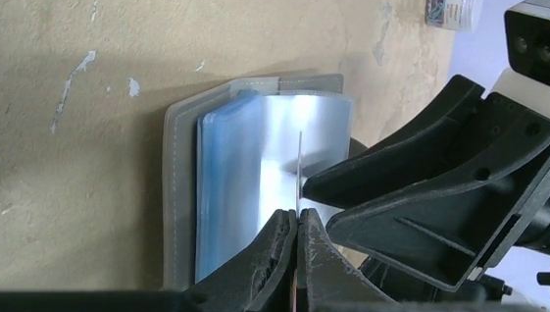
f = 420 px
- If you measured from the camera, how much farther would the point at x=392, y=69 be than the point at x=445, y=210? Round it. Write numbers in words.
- nine inches
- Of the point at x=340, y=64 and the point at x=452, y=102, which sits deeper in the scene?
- the point at x=340, y=64
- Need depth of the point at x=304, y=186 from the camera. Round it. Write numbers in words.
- nine inches
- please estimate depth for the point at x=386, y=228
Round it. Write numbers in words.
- eight inches
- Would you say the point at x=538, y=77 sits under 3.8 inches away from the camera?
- no
